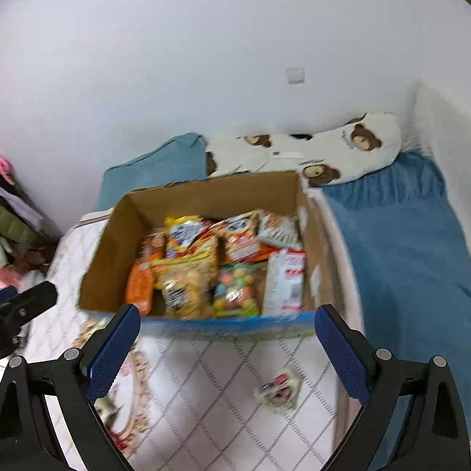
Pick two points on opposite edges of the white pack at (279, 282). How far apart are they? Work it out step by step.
Real size ~ 6.1 cm
Opposite edges: (265, 281), (303, 285)
Size in pixels = sqrt((303 - 265)**2 + (285 - 281)**2) = 38 px
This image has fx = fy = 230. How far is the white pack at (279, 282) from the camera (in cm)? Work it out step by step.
Distance from the camera = focal length * real size / size in pixels = 230 * 6.1 / 38 = 36.9 cm
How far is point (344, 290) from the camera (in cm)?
32.4
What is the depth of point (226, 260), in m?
0.393
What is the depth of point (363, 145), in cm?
84.9
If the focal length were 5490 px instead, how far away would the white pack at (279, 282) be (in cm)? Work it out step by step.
Distance from the camera = focal length * real size / size in pixels = 5490 * 6.1 / 38 = 881.3 cm
